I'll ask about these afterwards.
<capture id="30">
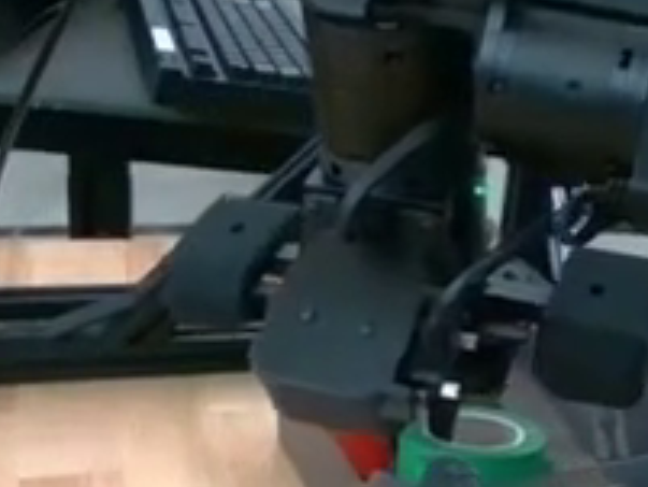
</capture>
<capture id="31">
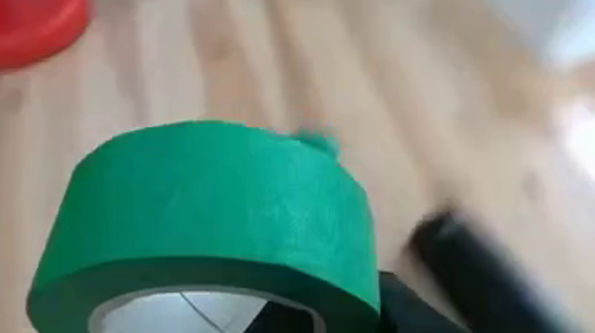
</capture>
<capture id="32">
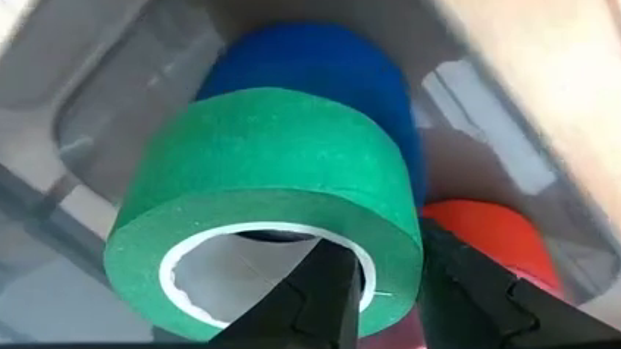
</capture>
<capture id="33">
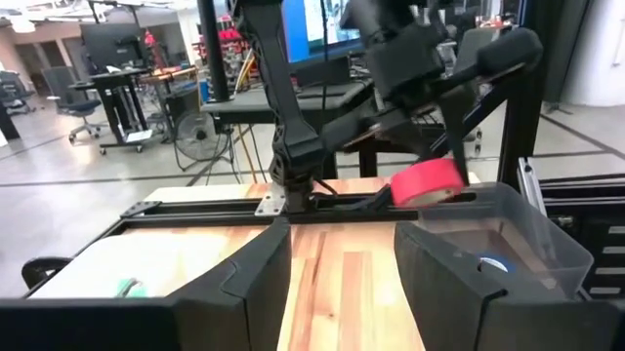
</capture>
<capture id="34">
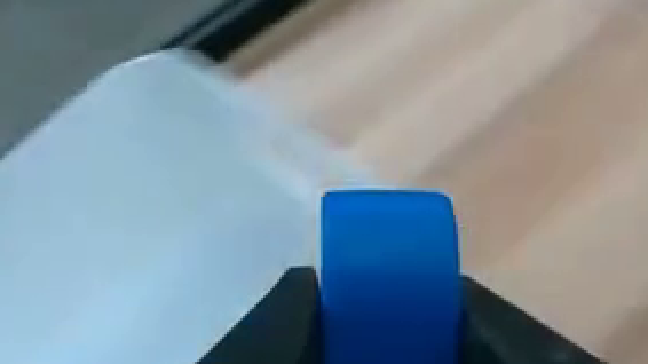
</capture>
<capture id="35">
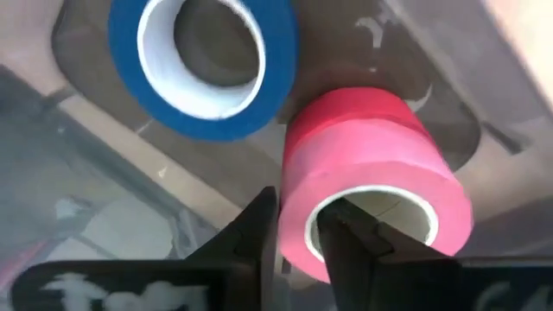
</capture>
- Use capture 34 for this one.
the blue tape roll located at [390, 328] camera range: 9.0cm
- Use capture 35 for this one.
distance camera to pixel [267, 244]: 7.1cm
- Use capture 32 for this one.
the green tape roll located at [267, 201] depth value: 7.9cm
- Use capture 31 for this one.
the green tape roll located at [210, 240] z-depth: 7.6cm
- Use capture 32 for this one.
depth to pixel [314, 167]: 8.0cm
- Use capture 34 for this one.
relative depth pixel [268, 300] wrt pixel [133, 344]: -19.7cm
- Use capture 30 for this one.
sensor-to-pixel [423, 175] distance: 33.7cm
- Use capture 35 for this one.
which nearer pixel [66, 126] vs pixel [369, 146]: pixel [369, 146]
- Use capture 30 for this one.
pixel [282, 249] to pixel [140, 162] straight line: 46.2cm
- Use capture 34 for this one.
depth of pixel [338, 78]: 36.1cm
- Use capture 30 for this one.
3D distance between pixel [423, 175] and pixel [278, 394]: 8.4cm
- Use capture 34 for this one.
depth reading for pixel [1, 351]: 26.8cm
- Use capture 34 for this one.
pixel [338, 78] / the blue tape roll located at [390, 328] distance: 28.0cm
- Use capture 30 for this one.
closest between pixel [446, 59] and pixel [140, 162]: pixel [446, 59]
